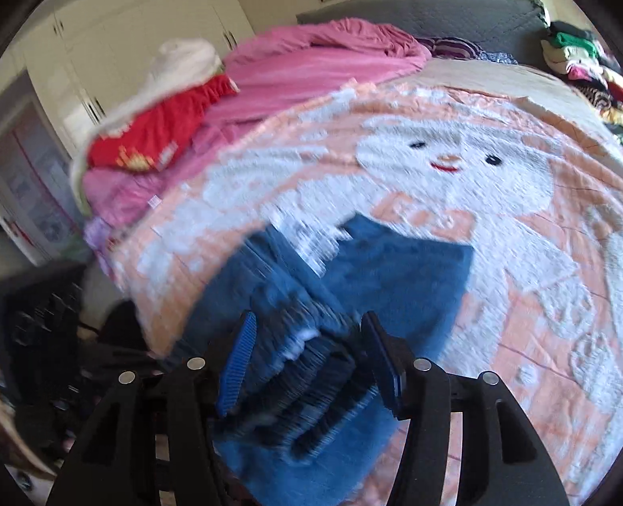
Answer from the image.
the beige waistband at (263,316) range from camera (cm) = Beige waistband not found
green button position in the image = Green button not found
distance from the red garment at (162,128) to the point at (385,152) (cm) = 58.8
